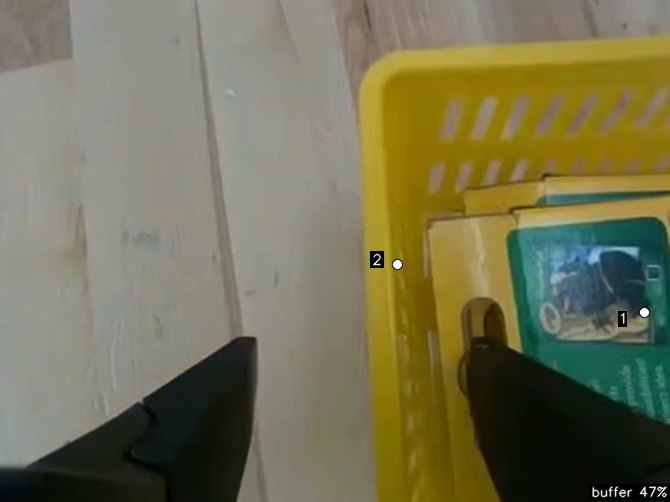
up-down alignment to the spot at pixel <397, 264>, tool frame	2 cm up
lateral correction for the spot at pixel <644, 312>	right
